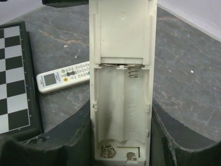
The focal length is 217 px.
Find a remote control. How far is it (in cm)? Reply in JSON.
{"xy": [123, 18], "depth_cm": 9.3}
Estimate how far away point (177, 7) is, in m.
0.671
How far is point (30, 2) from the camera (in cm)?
69.7
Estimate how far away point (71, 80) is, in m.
0.465
